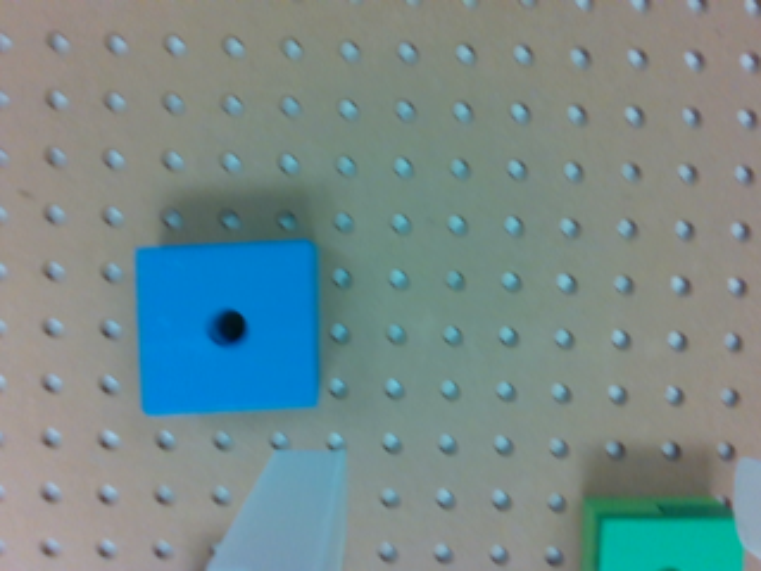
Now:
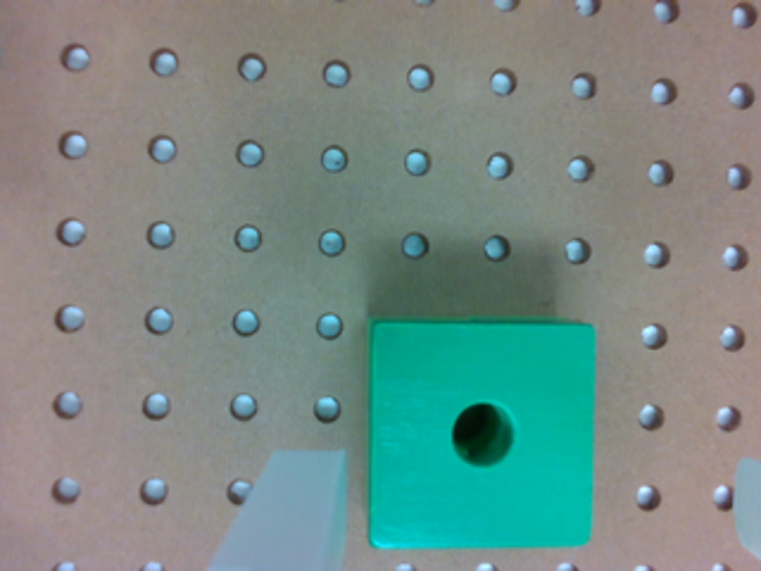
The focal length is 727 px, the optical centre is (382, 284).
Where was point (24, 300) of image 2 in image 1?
[366, 491]
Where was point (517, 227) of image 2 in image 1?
[687, 439]
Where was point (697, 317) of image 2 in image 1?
out of view
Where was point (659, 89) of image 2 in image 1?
out of view
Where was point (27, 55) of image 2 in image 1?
[367, 336]
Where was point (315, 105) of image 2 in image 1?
[550, 361]
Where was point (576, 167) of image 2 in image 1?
[728, 397]
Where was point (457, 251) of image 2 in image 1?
[647, 456]
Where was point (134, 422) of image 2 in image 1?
[434, 569]
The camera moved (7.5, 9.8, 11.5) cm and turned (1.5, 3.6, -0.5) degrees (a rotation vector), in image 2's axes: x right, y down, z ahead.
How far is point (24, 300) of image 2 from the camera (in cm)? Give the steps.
Match in image 1: (366, 491)
Lens distortion: small
With the camera's turn undone = (366, 491) rotated by (-1.5, -3.6, 0.5) degrees = (318, 512)
Shift in x = 318 - 24 = 294 px
Pixels from centre = 318 - 382 = -64 px
Depth = (focal length · move right - pixels from centre · move ahead) / shift = (727 · 7.5 - (-64) · 11.5) / 294 = (5452.5 - (-736)) / 294 = 6188.5 / 294 = 21.0 cm
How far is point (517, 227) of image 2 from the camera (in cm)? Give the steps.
Match in image 1: (687, 439)
Lens distortion: small
With the camera's turn undone = (687, 439) rotated by (-1.5, -3.6, 0.5) degrees = (635, 457)
Shift in y = 457 - 227 = 230 px
Pixels from centre = 457 - 284 = 173 px
Depth = (focal length · move down - pixels from centre · move ahead) / shift = (727 · 9.8 - 173 · 11.5) / 230 = (7124.6 - 1989.5) / 230 = 5135.1 / 230 = 22.3 cm
